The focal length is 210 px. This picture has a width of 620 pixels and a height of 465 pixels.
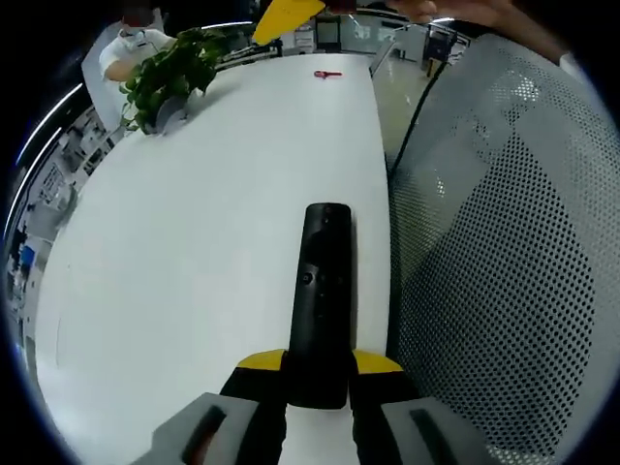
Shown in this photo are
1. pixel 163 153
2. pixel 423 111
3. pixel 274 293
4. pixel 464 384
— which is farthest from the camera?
pixel 163 153

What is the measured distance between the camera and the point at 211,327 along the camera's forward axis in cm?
13.2

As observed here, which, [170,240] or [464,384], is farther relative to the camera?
[170,240]

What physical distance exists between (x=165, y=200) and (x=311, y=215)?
21.8cm

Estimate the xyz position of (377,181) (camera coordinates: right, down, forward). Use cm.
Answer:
(5.7, -6.8, 19.3)

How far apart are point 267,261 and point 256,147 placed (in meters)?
0.18

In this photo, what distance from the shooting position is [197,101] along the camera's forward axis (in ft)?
1.38

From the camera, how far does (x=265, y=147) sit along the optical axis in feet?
0.79

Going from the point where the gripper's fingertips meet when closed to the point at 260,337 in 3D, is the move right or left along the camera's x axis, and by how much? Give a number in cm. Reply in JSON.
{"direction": "left", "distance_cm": 4.0}

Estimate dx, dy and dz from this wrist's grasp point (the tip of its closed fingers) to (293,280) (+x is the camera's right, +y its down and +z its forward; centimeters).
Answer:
(-1.8, -2.7, 2.5)

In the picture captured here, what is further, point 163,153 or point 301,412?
point 163,153

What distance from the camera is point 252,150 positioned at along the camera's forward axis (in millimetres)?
240

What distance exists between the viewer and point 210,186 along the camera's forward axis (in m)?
0.21

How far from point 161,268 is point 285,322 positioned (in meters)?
0.14

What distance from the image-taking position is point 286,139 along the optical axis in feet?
0.81

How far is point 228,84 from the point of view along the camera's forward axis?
52.7 cm

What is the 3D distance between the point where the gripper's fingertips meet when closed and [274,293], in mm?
41

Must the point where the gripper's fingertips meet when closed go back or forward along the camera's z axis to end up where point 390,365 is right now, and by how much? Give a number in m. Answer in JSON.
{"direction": "back", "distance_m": 0.045}

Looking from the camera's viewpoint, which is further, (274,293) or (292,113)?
(292,113)

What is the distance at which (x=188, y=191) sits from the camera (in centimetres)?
21.1

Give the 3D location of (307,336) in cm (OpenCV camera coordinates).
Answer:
(-0.7, 4.9, 10.6)

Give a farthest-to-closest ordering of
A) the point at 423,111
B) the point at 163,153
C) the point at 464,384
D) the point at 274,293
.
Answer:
the point at 163,153 > the point at 423,111 > the point at 274,293 > the point at 464,384

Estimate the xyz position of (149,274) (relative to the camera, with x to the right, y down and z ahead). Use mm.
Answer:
(-178, 27, 156)

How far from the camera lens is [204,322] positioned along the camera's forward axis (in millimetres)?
134

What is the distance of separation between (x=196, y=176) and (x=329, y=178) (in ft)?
0.59

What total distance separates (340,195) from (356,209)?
0.02 m

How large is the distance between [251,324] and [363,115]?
0.33m
